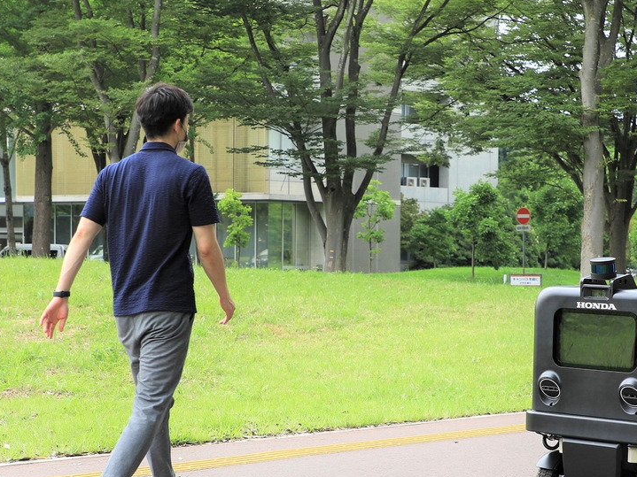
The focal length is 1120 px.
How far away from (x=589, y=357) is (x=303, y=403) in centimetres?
554

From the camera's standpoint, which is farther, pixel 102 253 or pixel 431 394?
pixel 102 253

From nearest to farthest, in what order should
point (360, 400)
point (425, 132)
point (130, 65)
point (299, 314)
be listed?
point (360, 400) → point (299, 314) → point (130, 65) → point (425, 132)

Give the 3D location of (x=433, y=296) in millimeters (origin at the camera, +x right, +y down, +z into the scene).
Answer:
(2370, 1187, 23030)

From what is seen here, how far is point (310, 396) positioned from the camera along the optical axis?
1166cm

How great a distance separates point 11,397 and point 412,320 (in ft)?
31.3

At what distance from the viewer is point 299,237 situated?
46.4 meters

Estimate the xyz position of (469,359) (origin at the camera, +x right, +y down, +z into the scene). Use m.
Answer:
(2.06, 1.66, 15.28)

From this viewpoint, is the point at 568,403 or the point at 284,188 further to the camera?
the point at 284,188

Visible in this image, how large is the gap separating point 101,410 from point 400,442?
128 inches

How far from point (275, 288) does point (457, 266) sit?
30.0m

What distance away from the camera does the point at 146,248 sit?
18.2ft

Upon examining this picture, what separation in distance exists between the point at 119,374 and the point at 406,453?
5.93 m

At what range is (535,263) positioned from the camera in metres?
53.6

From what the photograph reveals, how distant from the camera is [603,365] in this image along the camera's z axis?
19.1 ft

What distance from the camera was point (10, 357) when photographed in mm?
13471

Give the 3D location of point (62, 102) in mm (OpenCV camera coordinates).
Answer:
(-6454, -3449, 28802)

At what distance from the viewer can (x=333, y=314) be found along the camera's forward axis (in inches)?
767

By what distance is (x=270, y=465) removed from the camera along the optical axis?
7.64 m

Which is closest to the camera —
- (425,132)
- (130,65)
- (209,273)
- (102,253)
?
(209,273)

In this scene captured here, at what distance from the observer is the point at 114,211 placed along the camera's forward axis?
566 centimetres

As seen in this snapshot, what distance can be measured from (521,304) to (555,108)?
613 cm

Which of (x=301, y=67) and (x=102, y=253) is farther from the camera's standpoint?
(x=102, y=253)
